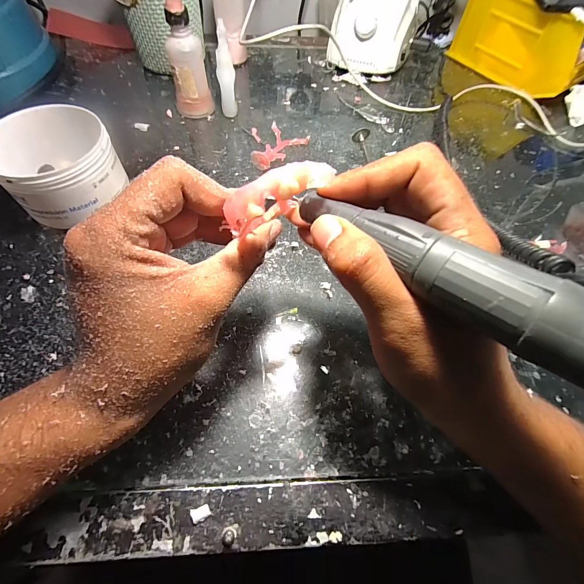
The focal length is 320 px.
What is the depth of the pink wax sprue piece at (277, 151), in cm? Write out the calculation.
Edges: (252, 136), (309, 136)
Real size ≈ 6.1 cm
Size in pixels = 309 - 252 = 57 px
Distance from the camera = focal length * real size / size in pixels = 320 * 6.1 / 57 = 34.2 cm
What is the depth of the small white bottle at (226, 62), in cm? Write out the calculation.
Edges: (221, 18), (228, 118)
Real size ≈ 10.9 cm
Size in pixels = sqrt((228 - 221)^2 + (118 - 18)^2) = 100 px
Distance from the camera = focal length * real size / size in pixels = 320 * 10.9 / 100 = 34.9 cm
